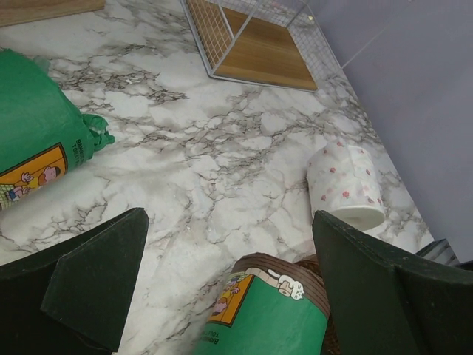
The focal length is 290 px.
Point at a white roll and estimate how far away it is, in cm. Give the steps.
Position in the image: (344, 188)
Endpoints: (309, 192), (376, 180)
Span in the image = sqrt((376 - 309)**2 + (192 - 180)**2) = 68 px
True span ~ 10.5 cm
Distance = focal length * true span / span in the image = 290 * 10.5 / 68 = 44.8 cm
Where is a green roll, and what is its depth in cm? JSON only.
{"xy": [48, 138], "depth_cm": 23.3}
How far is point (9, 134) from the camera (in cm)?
21.0
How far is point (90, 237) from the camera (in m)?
0.097
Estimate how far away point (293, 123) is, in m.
0.584
